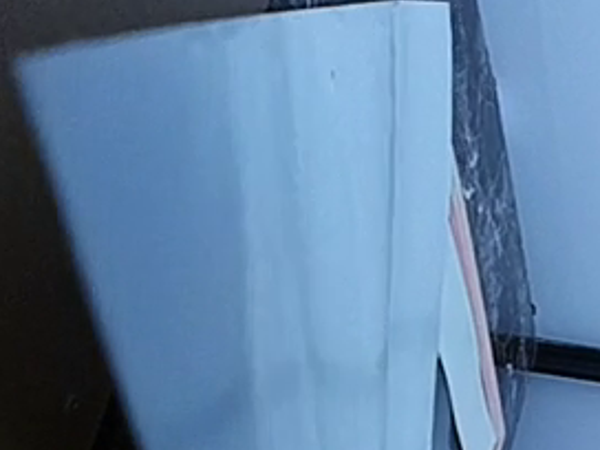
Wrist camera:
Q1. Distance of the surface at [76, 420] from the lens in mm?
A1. 197

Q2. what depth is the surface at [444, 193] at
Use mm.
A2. 419

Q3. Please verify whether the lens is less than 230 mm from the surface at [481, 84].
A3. No.

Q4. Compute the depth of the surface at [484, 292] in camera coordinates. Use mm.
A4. 576

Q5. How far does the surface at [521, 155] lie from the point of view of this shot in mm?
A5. 648

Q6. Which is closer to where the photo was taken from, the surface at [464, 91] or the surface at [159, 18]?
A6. surface at [159, 18]

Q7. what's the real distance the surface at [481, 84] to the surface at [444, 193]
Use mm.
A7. 147

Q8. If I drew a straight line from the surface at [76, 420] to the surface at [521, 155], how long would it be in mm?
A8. 532

